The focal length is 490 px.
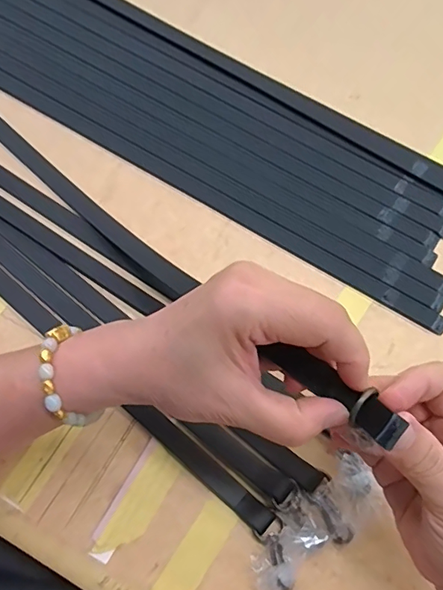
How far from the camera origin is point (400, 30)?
19.46 inches

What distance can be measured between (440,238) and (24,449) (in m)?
0.357

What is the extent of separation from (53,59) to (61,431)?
334 mm

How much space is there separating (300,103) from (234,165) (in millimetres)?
89

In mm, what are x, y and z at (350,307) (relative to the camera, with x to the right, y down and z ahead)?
(102, 10, 378)

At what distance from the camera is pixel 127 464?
1.091 ft

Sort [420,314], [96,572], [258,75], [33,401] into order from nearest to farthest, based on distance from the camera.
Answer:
[33,401] < [96,572] < [420,314] < [258,75]

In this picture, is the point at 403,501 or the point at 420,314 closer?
the point at 403,501

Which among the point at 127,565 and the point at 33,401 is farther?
the point at 127,565

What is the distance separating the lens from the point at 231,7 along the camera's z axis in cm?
49.7

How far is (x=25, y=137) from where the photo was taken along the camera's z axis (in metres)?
0.442

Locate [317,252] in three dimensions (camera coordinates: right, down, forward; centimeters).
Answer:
(7.9, -3.4, 40.3)

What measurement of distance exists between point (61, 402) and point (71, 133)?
0.274 metres

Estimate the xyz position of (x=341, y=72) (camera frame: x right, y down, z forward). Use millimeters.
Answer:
(113, -206, 471)

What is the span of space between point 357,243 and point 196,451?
20.9cm

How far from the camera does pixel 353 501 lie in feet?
1.009

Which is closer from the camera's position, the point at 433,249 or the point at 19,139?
the point at 433,249

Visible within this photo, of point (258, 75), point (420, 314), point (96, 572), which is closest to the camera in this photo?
point (96, 572)

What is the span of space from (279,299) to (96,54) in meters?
0.361

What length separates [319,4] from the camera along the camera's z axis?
0.499 m

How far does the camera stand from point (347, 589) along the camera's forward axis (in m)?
0.298

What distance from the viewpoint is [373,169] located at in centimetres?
42.4

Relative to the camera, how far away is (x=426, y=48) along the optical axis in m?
0.485
